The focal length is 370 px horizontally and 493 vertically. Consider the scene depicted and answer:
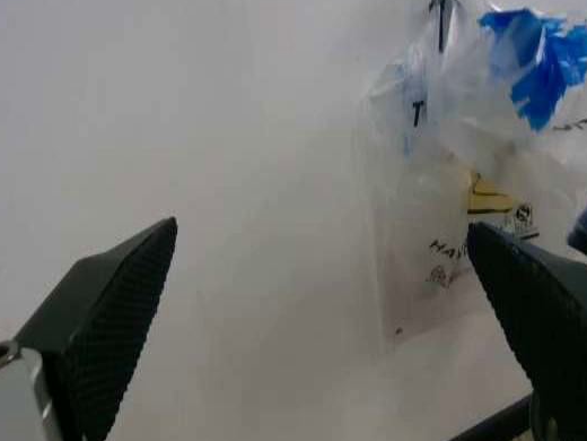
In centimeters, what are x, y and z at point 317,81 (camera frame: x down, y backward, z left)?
(-13.5, -47.9, -3.2)

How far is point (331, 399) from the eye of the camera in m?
0.567

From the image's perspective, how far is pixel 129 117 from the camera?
43.4cm

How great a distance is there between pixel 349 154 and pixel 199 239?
0.721ft

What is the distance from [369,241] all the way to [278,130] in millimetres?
181

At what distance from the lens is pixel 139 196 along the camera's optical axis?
0.452m

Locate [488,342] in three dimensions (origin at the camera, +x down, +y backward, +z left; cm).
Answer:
(15.5, -62.1, -33.3)

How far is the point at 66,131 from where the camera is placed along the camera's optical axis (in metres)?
0.422

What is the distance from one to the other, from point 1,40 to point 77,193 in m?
0.140

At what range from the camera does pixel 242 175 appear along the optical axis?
477 mm

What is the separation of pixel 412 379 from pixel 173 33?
0.519 m

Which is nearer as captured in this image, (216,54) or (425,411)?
(216,54)

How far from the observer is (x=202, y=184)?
46.7cm

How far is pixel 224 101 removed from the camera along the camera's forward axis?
0.456 metres

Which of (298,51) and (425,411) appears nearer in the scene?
(298,51)

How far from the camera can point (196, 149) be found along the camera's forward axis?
45.9 cm

